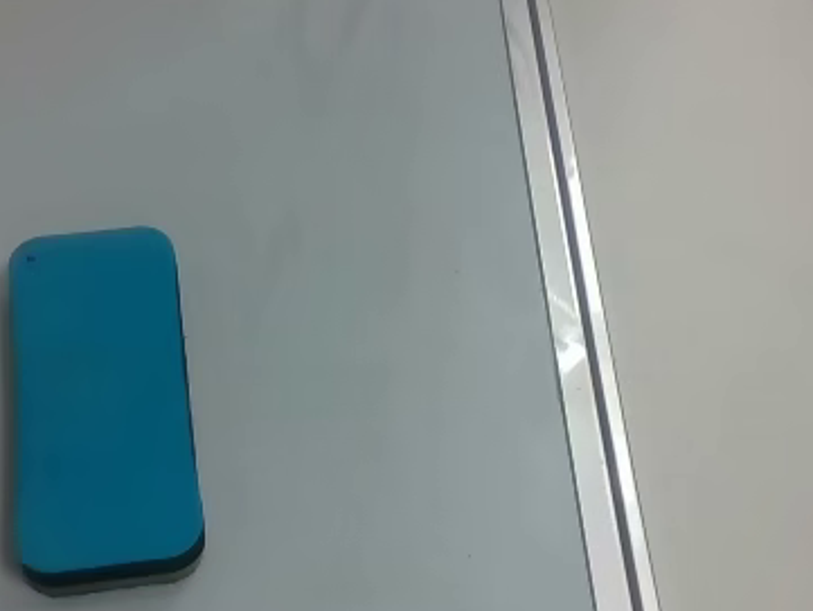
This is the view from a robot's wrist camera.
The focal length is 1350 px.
What's the grasp width for the small teal-blue rounded eraser at 104,409?
4.8 cm.
